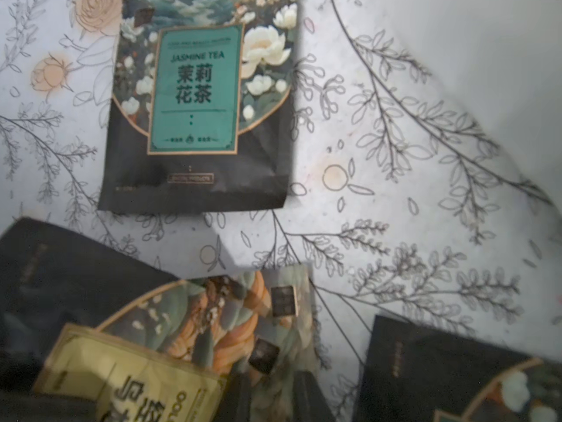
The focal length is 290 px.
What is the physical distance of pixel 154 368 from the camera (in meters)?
0.082

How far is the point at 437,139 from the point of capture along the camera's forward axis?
10.3 centimetres

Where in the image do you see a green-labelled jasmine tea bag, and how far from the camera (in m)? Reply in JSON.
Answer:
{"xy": [202, 100], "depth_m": 0.115}

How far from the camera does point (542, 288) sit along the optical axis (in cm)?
9.1

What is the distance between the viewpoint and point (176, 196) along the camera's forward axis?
0.114 m

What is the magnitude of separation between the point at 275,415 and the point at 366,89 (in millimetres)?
110

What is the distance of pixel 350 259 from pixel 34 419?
3.65 inches

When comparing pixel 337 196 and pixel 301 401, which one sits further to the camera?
pixel 337 196

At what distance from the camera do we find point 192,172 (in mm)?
114

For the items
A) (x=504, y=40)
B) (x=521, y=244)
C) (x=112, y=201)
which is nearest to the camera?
(x=504, y=40)

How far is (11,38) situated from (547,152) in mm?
226

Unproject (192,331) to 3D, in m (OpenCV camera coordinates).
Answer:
(-0.028, 0.035, 0.090)

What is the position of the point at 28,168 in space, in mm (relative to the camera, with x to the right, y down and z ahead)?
(-117, -18, 133)

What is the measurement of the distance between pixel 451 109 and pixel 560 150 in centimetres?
3.8

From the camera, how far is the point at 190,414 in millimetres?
85

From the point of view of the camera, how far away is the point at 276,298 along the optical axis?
0.101m

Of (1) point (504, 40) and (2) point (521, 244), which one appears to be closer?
(1) point (504, 40)

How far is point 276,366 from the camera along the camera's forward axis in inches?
3.79
